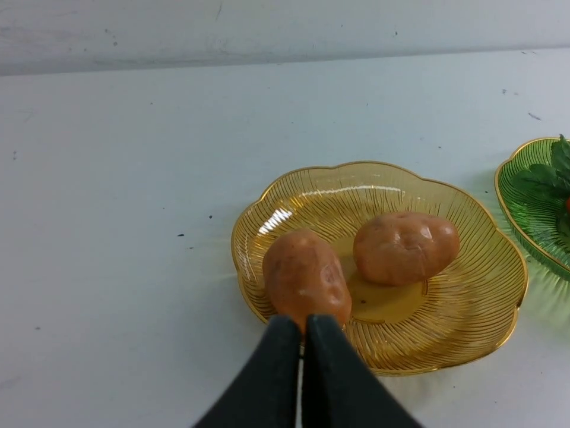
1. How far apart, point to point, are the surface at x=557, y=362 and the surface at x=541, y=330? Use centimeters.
3.0 cm
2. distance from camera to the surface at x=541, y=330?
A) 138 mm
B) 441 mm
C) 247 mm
B) 441 mm
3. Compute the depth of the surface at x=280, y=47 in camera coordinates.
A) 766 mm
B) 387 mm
A) 766 mm
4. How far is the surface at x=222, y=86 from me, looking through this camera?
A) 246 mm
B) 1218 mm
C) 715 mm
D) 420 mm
C) 715 mm
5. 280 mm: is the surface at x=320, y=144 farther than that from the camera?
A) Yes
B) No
A) Yes
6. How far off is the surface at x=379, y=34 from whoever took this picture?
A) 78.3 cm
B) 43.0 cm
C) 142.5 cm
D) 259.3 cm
A) 78.3 cm
